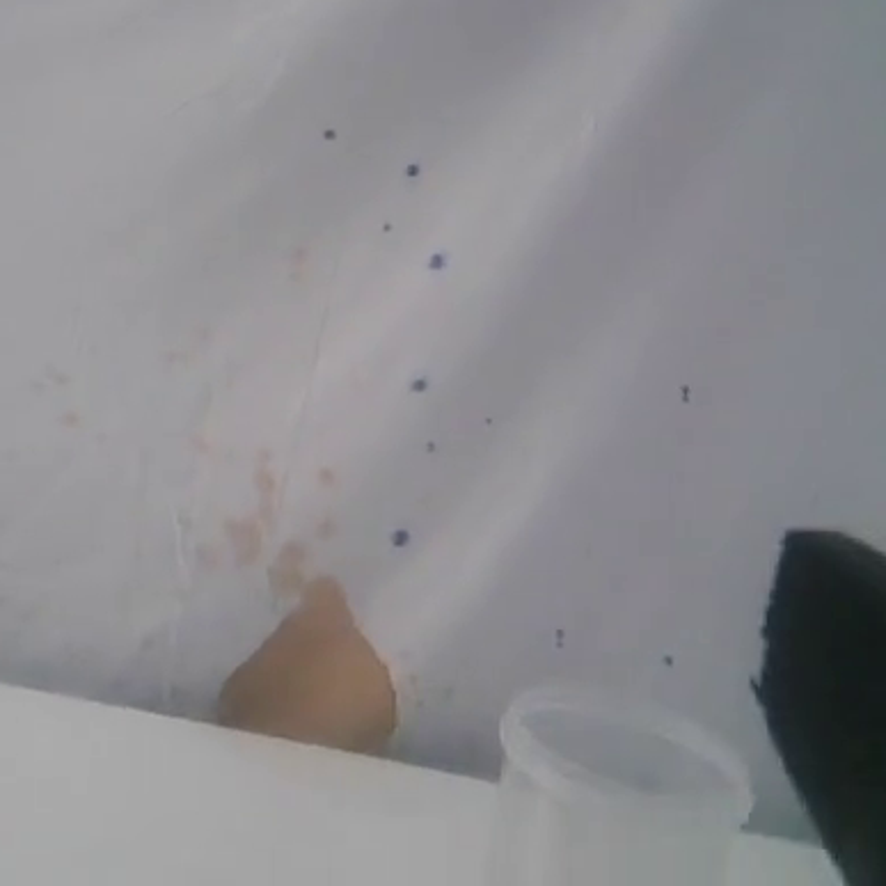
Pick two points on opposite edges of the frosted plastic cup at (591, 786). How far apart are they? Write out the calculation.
Actual size ≈ 11.0 cm
Edges: (500, 786), (749, 786)
Size in the image = 749 - 500 = 249 px
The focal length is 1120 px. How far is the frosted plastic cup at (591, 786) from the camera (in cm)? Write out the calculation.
Depth = focal length · actual size / size in the image = 1120 · 11.0 / 249 = 49.5 cm
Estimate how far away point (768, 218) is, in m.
0.744
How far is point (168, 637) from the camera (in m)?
0.779
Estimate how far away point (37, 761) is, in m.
0.653
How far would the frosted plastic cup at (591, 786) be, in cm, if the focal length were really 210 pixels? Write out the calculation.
Depth = focal length · actual size / size in the image = 210 · 11.0 / 249 = 9.3 cm
